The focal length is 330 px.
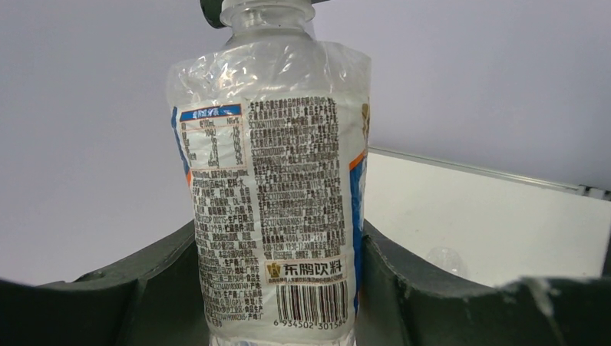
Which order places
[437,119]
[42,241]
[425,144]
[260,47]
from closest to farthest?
[260,47], [42,241], [437,119], [425,144]

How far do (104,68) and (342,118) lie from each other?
60.7 cm

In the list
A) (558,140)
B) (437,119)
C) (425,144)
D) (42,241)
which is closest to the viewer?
(42,241)

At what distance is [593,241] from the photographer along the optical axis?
1.867 ft

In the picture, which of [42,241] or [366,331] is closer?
[366,331]

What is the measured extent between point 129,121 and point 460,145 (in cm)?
75.2

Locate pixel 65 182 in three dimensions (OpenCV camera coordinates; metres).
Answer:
(-0.411, 0.017, 0.552)

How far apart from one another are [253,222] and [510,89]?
30.45 inches

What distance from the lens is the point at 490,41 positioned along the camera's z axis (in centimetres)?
67.3

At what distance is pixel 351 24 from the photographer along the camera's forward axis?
2.797ft

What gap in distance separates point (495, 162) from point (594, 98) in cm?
23.0

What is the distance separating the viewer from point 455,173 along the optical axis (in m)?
0.793

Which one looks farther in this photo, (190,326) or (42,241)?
(42,241)

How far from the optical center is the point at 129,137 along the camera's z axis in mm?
614

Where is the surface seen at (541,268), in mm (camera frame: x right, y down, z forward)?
(388, 158, 548)

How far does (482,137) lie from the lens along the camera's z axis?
79.2 centimetres

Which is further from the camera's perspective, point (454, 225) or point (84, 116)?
point (454, 225)

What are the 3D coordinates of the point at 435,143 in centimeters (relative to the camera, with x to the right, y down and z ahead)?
(34.3, -7.7, 88.5)

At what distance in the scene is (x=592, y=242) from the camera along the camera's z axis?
0.568 meters

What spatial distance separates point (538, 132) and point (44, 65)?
0.919 m

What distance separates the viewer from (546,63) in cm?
63.3

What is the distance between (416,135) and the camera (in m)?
0.909

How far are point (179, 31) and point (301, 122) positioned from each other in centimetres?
65.6
